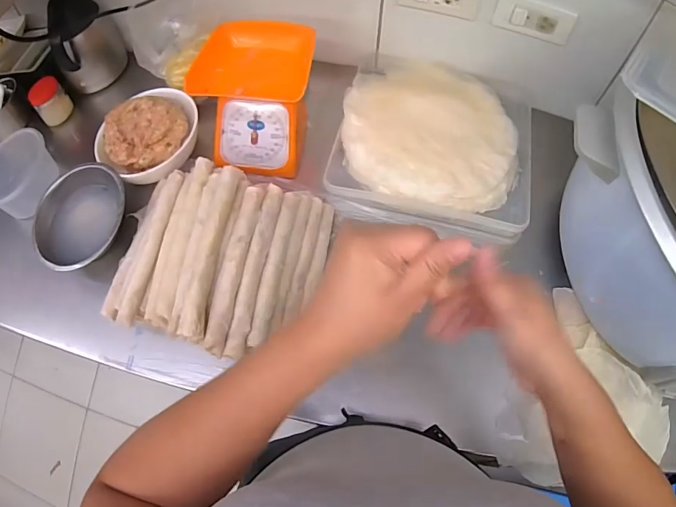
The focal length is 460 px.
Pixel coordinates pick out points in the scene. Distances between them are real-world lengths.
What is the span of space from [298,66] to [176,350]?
409 millimetres

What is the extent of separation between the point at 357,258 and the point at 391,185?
0.39 m

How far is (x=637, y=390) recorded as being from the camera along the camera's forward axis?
491 millimetres

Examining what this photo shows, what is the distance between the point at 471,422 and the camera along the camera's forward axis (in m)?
0.59

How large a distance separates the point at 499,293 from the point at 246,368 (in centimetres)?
18.8

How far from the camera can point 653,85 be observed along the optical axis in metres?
0.32

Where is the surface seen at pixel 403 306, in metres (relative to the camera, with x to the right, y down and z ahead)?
(0.039, 0.031, 0.266)

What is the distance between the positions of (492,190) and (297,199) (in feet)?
0.93

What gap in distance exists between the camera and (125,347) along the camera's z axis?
23.14 inches

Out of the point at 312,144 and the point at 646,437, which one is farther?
the point at 312,144

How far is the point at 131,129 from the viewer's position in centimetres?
62.8

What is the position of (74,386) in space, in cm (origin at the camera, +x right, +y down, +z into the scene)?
(-97.4, 45.8, 140.2)

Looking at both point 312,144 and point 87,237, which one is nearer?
point 87,237

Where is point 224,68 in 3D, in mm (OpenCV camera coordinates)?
(-156, -256, 573)

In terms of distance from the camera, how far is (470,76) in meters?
0.72

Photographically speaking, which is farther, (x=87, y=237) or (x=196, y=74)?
(x=87, y=237)

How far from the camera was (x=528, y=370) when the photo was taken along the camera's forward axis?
0.31 m

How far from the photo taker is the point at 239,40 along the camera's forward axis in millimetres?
577

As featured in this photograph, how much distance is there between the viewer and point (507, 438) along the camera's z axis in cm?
54.9

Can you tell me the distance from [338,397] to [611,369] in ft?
1.39

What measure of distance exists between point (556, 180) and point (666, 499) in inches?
18.89
